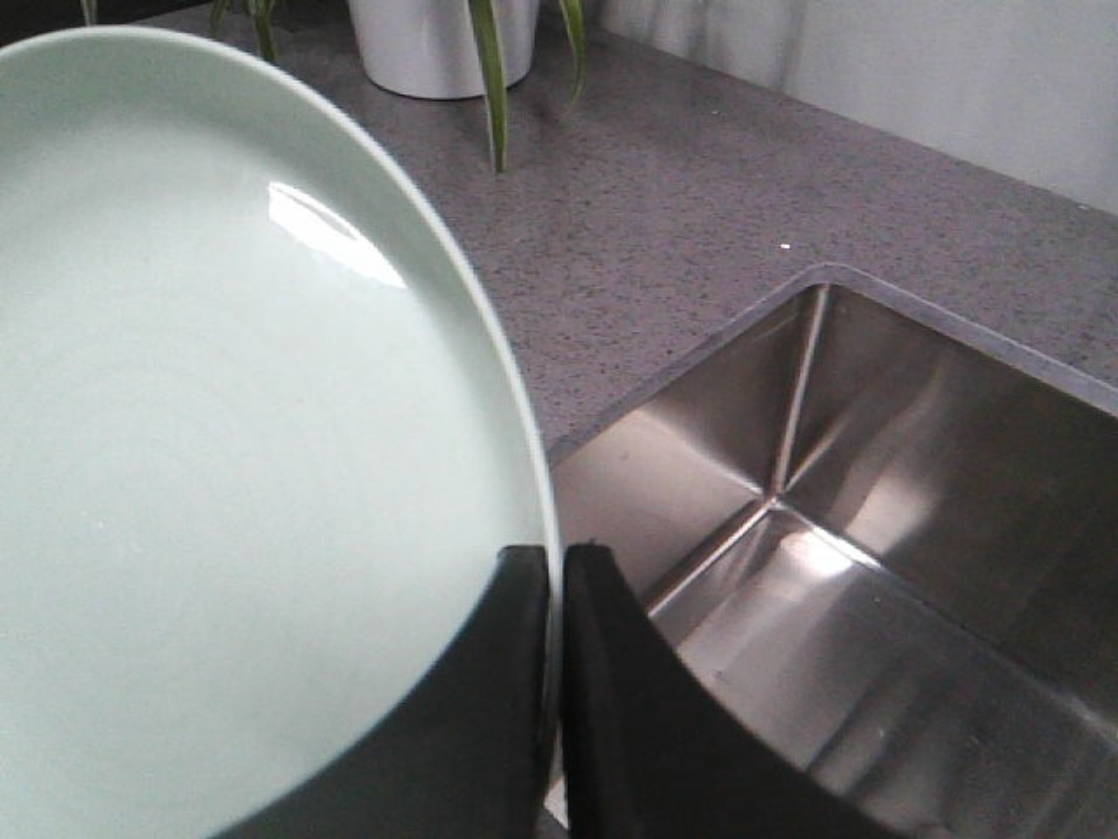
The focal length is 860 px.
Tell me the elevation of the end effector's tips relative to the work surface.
7.5 inches
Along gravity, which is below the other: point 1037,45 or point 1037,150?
point 1037,150
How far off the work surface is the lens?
11.5 inches
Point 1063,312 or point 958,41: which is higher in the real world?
point 958,41
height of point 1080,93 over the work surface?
2.6 inches
